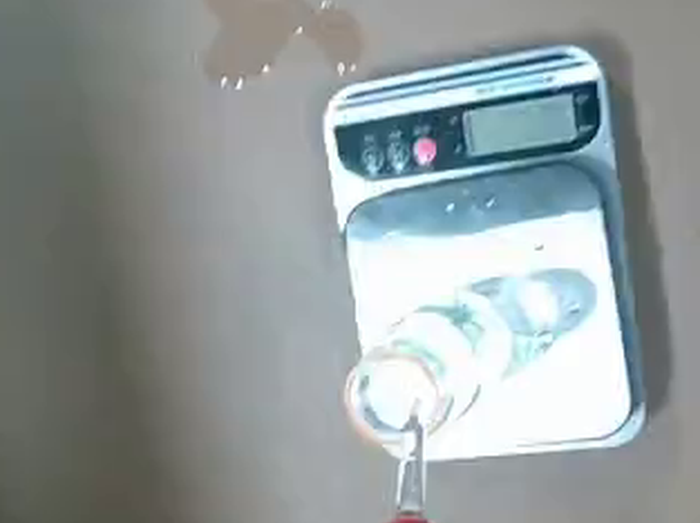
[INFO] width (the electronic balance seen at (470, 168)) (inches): 5.5
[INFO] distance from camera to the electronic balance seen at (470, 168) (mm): 441
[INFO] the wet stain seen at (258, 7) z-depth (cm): 47.2
